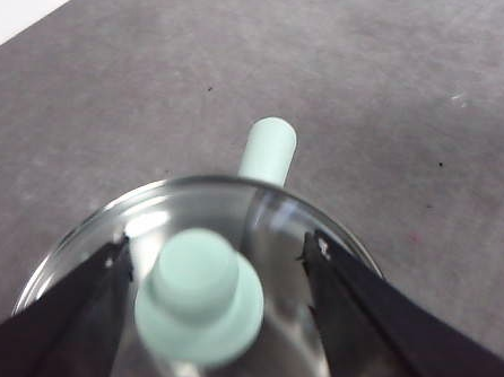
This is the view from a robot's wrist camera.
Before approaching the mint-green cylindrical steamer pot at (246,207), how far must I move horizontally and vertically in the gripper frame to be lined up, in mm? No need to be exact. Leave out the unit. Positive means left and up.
(-14, -64)
